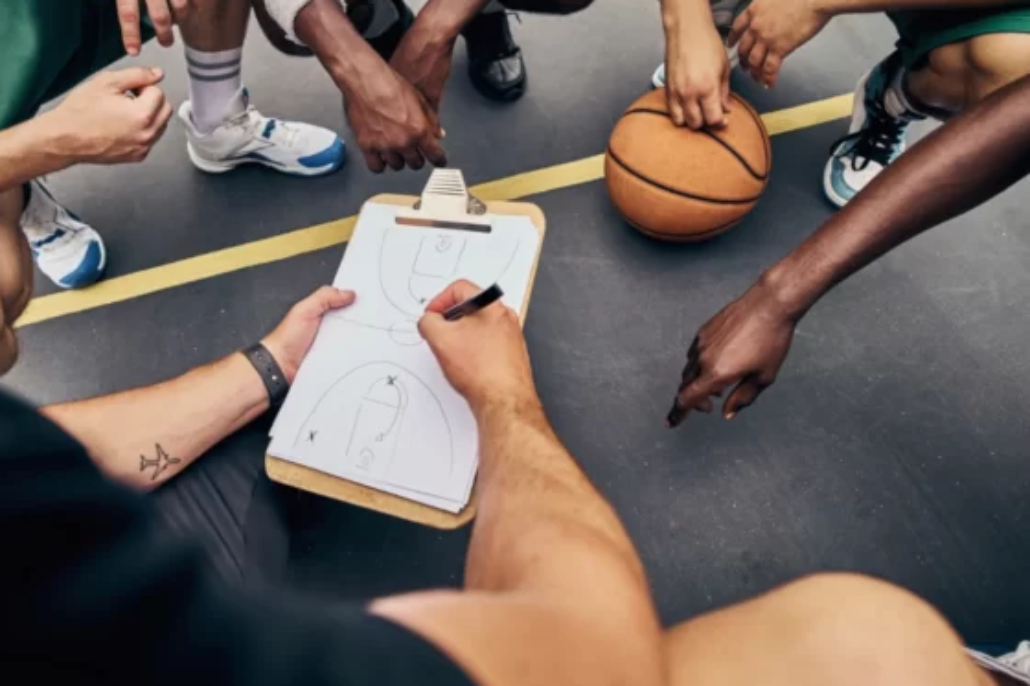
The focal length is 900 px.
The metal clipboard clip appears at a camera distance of 1.16 metres.
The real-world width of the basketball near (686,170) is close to 0.24 metres.
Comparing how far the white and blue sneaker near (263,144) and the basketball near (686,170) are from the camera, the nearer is the basketball.
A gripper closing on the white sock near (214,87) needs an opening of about 0.08 metres.
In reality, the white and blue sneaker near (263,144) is 0.13 metres wide.
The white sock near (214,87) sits 1.46 metres from the camera.
